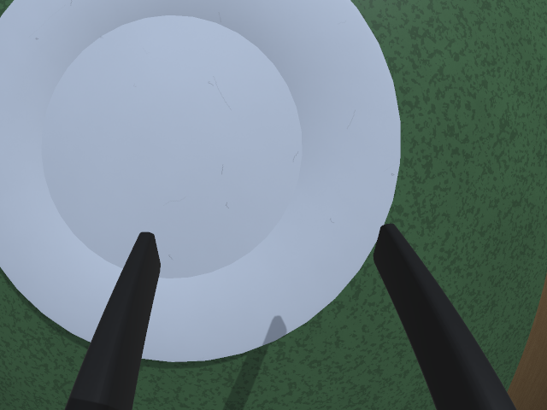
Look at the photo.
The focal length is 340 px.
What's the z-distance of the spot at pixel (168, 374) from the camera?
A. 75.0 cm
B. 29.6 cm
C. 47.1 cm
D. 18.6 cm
D.
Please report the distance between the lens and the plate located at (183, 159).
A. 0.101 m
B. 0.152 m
B.
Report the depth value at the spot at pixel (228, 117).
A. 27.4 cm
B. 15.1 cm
B.
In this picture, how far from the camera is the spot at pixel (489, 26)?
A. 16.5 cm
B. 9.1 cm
A.
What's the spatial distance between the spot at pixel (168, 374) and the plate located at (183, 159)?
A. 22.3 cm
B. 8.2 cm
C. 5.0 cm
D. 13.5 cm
D.
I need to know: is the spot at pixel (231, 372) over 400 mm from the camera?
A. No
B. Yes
A.
